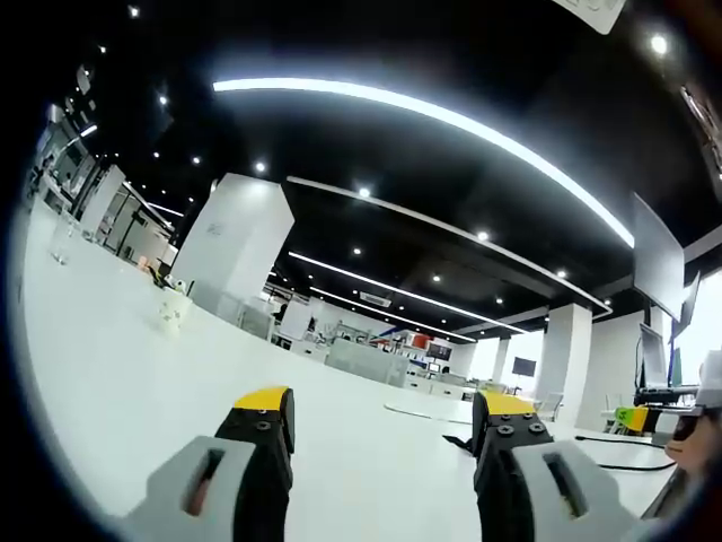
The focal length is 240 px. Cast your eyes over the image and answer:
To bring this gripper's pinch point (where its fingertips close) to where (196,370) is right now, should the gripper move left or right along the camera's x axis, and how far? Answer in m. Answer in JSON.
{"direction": "left", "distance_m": 0.269}

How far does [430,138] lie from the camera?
2124 millimetres

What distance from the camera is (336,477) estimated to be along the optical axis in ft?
0.51

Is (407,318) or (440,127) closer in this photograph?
(440,127)

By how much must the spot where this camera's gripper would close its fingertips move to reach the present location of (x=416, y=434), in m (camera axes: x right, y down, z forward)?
(0.072, 0.239, 0.243)

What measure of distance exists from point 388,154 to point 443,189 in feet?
2.64

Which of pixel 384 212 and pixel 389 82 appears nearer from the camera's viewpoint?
pixel 389 82

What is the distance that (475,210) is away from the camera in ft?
9.42

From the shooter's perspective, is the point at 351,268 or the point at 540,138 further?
the point at 351,268

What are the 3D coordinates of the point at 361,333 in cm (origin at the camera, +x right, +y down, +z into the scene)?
(-40.5, 127.9, 528.1)

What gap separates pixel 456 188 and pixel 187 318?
285.9 centimetres

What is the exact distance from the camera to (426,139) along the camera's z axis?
215.0 centimetres

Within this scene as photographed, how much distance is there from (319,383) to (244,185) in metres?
3.12

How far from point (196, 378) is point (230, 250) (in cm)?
275.5

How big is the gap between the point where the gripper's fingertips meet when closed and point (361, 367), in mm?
1172

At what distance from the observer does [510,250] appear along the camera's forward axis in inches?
129.73

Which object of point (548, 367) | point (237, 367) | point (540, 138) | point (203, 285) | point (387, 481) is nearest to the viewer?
point (387, 481)

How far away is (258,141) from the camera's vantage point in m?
2.61

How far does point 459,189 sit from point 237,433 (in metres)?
2.99

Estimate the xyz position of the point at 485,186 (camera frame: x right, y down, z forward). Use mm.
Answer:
(1247, -1059, 2455)

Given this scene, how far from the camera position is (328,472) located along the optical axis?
0.16 m

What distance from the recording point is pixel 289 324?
7.956 feet

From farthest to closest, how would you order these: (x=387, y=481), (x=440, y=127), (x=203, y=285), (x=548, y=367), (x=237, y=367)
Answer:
(x=548, y=367)
(x=203, y=285)
(x=440, y=127)
(x=237, y=367)
(x=387, y=481)

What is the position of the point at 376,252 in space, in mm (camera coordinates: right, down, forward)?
(-63, -485, 4648)

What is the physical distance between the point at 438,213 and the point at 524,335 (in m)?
4.63

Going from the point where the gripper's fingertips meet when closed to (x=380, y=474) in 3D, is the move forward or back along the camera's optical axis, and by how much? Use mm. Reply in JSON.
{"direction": "forward", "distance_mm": 57}

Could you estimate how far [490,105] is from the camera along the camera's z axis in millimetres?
1510
